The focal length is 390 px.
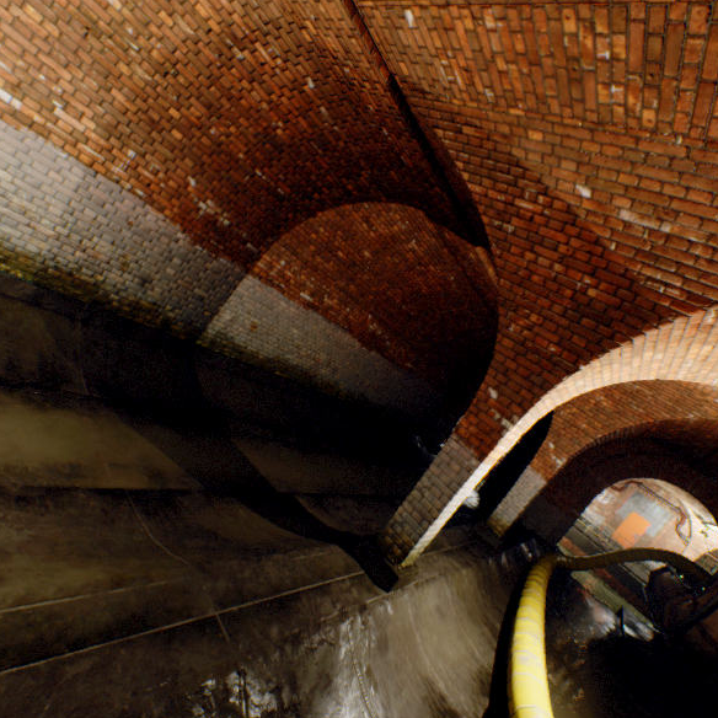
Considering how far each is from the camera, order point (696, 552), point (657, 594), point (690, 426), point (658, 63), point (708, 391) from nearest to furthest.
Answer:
point (658, 63)
point (708, 391)
point (690, 426)
point (657, 594)
point (696, 552)

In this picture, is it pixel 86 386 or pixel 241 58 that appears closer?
pixel 241 58

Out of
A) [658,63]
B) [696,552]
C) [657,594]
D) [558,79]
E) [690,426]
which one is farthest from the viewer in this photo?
[696,552]

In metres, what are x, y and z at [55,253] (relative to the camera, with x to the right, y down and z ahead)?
(-3.91, -1.35, 5.11)

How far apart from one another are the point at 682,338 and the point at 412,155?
3441 millimetres

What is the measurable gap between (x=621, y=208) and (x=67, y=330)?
641 centimetres

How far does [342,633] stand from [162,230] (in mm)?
5586

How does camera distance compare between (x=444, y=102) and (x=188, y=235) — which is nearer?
(x=444, y=102)

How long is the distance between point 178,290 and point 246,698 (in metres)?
5.55

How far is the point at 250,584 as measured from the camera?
126 inches

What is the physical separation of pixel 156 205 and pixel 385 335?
623 centimetres

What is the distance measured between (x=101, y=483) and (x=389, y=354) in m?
8.12

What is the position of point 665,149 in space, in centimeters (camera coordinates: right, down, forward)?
(200, -136, 260)

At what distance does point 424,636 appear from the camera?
4446mm

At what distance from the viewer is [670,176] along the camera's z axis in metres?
2.71

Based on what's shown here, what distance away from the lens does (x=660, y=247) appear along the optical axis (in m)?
3.04

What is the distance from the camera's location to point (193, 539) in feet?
11.8

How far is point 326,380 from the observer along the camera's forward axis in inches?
392

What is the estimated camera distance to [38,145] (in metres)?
4.49

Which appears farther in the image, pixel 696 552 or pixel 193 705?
pixel 696 552

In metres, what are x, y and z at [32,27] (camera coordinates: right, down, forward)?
(-3.23, -3.27, 3.97)

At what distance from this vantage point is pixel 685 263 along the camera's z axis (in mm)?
2971

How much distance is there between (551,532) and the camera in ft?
39.7
